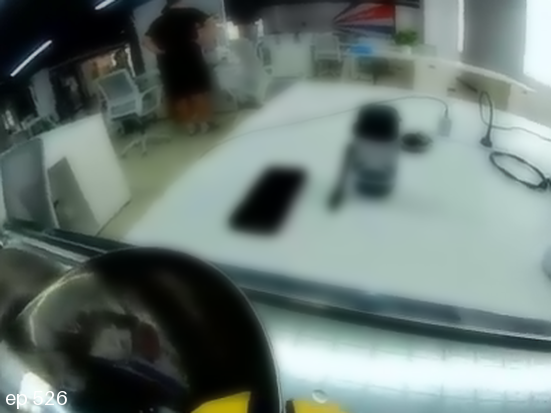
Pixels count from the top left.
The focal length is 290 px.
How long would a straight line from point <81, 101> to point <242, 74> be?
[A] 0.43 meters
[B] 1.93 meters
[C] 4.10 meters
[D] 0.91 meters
[C]
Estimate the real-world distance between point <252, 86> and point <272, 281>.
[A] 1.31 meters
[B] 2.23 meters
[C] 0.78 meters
[B]
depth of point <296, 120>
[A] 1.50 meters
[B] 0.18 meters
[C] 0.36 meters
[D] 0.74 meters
[D]
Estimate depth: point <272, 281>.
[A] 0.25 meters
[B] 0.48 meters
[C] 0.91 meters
[A]
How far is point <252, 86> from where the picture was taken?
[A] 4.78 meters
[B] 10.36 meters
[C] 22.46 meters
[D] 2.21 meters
[D]
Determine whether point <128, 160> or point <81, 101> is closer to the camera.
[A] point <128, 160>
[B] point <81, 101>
[A]
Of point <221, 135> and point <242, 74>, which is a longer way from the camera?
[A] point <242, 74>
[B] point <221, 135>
[B]
